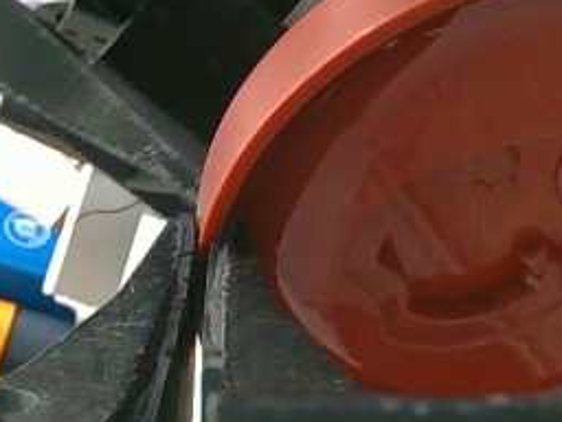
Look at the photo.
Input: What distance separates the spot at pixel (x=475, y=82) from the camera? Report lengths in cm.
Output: 13.3 cm
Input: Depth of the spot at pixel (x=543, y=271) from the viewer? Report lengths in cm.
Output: 16.4 cm
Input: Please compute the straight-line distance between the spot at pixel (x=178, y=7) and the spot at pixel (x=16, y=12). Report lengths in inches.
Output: 1.7 in
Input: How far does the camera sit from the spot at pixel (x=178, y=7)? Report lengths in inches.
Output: 8.5 in
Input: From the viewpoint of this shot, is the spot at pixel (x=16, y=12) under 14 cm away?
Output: nope
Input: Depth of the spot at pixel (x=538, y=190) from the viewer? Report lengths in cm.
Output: 15.3 cm
